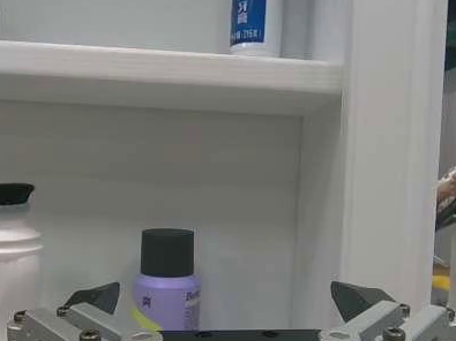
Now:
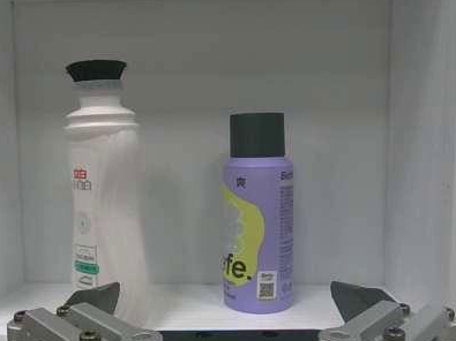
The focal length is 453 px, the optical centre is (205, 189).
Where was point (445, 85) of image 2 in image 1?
[334, 232]
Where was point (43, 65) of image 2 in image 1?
out of view
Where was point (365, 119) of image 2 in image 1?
[274, 233]
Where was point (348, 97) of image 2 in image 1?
[259, 212]
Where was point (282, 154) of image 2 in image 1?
[190, 274]
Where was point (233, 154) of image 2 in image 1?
[143, 271]
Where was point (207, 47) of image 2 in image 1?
[127, 156]
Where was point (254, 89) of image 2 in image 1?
[171, 198]
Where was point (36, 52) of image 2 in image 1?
out of view
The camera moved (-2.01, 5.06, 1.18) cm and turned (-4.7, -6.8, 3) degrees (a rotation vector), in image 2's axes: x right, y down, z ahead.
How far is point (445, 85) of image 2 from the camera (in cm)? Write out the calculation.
In image 1: (334, 232)
Lens distortion: small
Corrected for the turn = (334, 232) rotated by (4.7, 6.8, -3) degrees = (395, 187)
Parallax in y = 187 - 85 = 102 px
Pixels from centre = 187 - 189 = -2 px
Depth = (focal length * move down - pixels from centre * move ahead) / parallax = (453 * 5.06 - (-2) * 1.18) / 102 = (2292.18 - (-2.36)) / 102 = 2294.54 / 102 = 22.5 cm
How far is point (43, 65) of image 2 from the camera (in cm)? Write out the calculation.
In image 1: out of view, so can't triangulate
Depth ~ 32.1 cm
